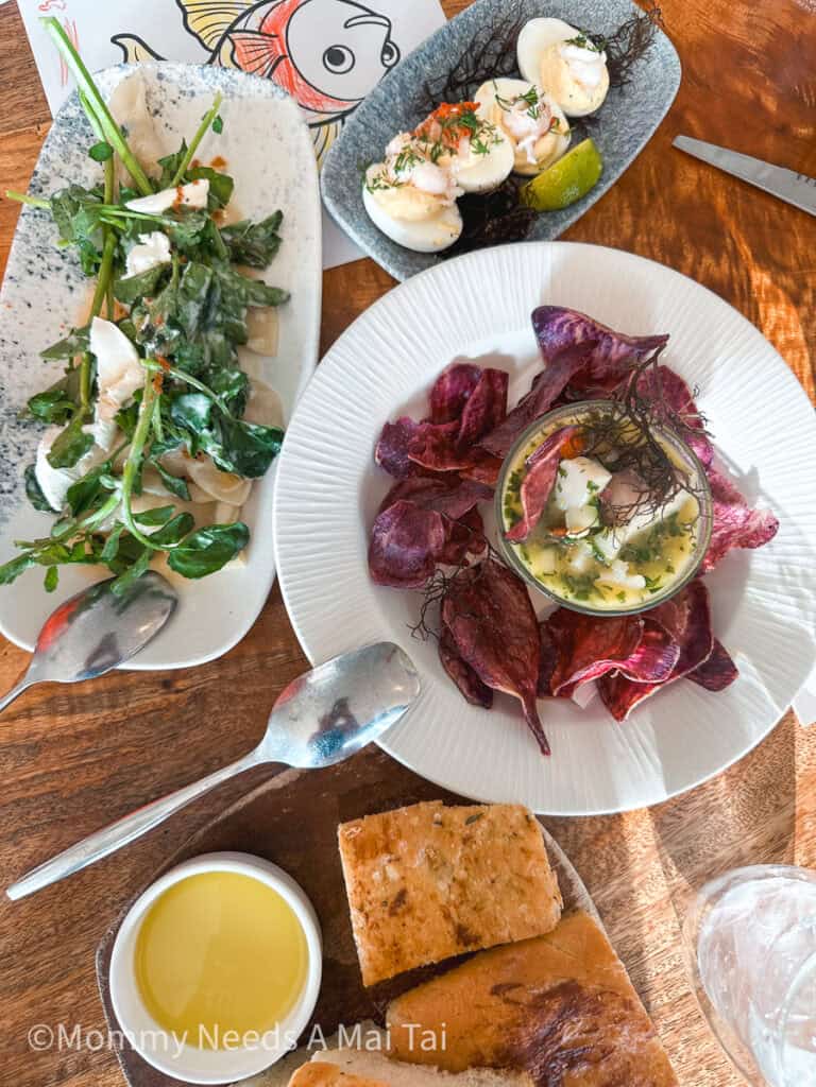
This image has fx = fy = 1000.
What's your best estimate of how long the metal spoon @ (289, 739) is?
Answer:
201 millimetres.
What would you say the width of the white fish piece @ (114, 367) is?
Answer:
20 millimetres.
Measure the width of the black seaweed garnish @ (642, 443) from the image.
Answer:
51 millimetres.
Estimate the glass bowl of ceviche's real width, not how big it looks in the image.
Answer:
96 millimetres.
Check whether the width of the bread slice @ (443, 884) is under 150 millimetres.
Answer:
Yep.
